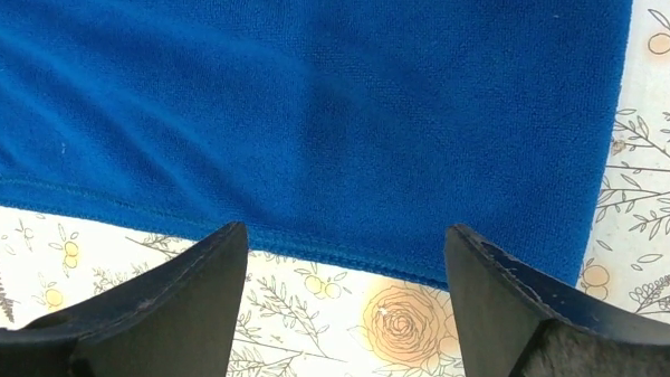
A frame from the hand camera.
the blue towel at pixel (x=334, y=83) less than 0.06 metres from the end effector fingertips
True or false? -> False
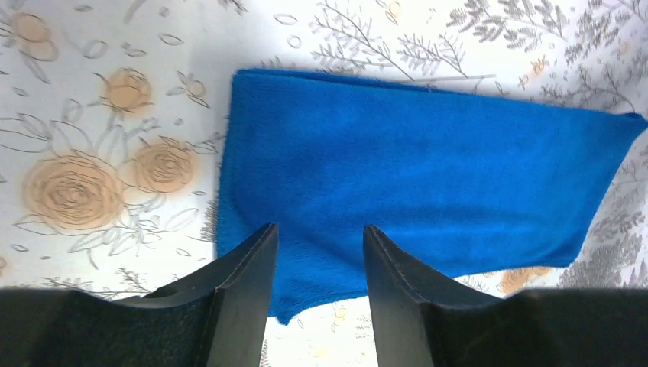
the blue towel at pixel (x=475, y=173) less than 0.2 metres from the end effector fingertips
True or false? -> True
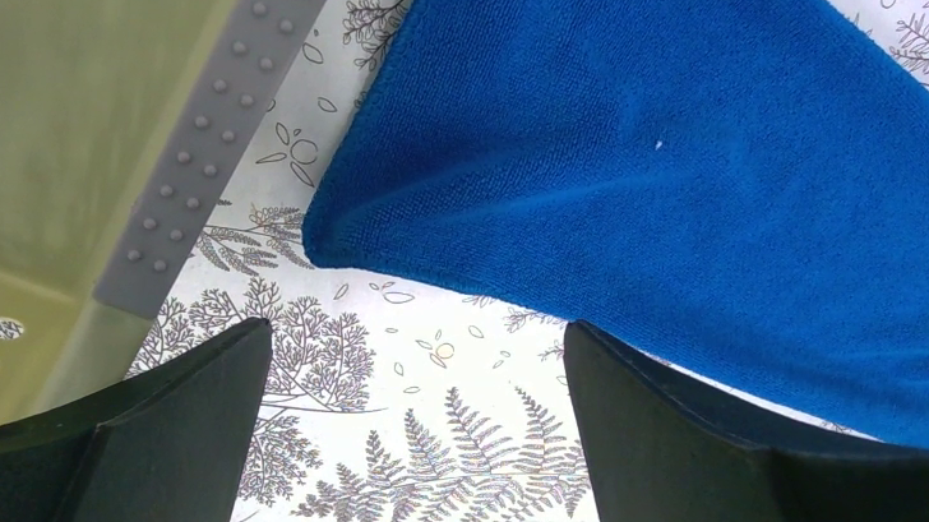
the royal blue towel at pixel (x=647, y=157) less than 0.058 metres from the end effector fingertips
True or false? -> False
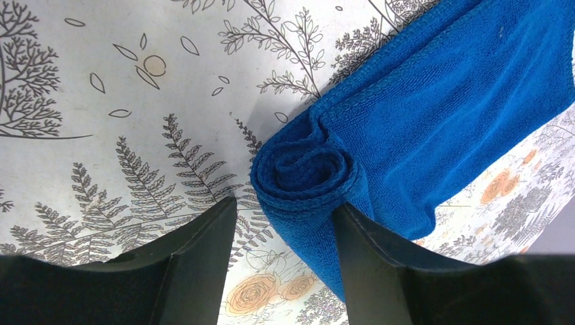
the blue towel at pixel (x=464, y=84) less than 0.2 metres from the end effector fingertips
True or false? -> True
